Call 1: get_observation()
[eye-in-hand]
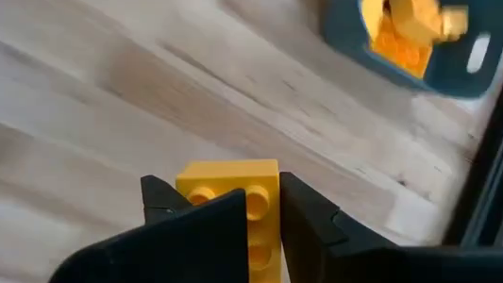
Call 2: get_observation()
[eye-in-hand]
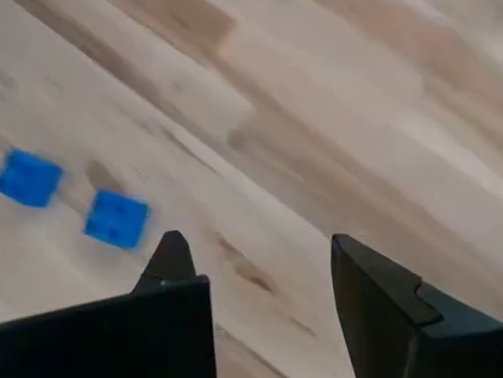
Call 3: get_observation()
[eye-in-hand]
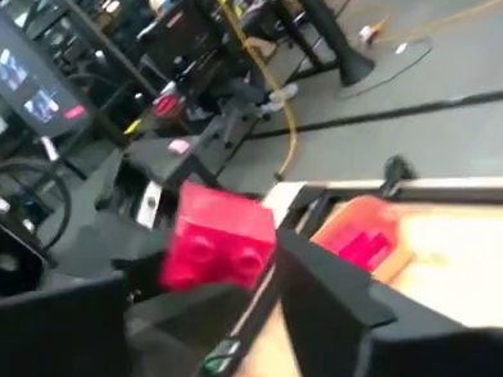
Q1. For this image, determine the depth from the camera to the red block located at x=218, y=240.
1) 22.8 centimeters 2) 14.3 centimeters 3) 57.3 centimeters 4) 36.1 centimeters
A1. 2

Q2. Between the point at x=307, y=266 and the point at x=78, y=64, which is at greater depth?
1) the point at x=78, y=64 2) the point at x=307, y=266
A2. 1

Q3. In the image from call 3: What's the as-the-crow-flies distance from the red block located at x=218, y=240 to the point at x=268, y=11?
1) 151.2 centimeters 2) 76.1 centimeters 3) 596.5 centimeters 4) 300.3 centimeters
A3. 4

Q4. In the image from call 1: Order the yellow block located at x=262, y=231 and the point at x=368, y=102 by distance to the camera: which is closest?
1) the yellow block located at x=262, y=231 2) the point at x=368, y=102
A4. 1

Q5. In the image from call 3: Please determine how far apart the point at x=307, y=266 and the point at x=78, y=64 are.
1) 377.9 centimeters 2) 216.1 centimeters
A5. 1

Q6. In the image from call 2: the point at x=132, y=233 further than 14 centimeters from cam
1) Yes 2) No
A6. 1

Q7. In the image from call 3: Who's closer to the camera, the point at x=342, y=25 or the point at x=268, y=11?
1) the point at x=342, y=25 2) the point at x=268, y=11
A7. 2

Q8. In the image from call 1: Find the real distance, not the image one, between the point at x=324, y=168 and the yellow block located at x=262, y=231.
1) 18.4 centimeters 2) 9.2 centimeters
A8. 1

